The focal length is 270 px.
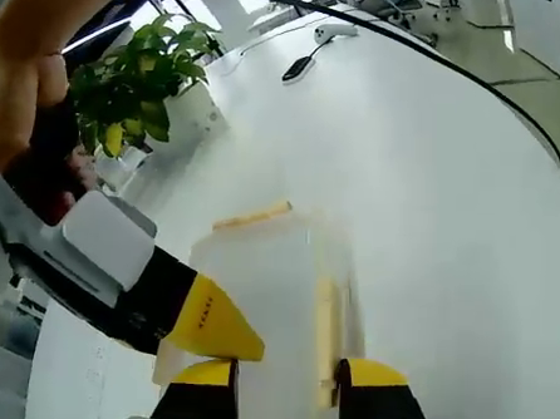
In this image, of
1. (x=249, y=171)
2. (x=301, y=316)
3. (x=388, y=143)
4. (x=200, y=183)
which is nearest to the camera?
(x=301, y=316)

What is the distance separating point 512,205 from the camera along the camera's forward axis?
0.155m

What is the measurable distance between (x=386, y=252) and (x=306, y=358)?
11.8cm

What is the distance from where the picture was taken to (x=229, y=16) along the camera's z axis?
407.4 centimetres

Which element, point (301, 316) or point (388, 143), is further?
point (388, 143)

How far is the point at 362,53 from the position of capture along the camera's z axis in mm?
480

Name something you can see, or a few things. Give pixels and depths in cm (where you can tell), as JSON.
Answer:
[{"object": "clear plastic food container", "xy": [275, 304]}, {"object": "potted green plant", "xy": [137, 84], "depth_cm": 40.7}, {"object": "white table", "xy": [457, 216], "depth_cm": 17.9}]

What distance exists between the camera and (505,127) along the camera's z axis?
199mm

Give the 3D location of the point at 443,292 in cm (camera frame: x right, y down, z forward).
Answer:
(11.3, 5.5, 15.1)

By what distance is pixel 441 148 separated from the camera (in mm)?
229

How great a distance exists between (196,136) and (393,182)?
0.434 m

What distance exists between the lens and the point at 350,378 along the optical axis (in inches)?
3.28

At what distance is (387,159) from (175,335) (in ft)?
0.813

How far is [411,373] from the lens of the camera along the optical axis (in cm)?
12.9

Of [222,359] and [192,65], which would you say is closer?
[222,359]

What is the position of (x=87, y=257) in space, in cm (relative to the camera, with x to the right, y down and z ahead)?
(-6.0, 1.3, 6.5)

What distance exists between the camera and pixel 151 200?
0.512 meters

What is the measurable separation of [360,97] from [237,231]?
297 mm
